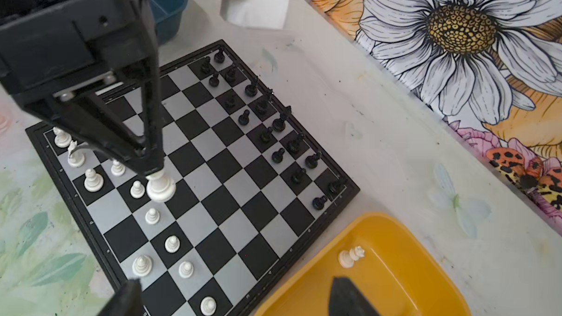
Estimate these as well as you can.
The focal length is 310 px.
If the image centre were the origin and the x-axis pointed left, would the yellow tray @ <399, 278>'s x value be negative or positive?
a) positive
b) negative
b)
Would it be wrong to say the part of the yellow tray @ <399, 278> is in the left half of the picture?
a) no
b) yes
b)
